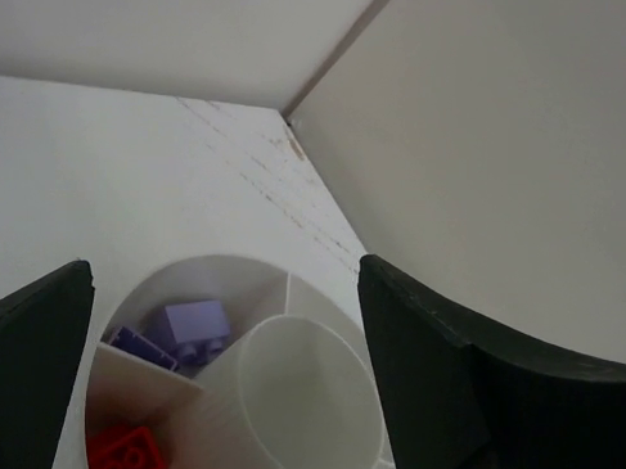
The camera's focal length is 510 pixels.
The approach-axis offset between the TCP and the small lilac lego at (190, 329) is 0.9 in.
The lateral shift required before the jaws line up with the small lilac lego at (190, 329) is 0.7 in left.
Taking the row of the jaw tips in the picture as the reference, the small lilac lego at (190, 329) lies below it.
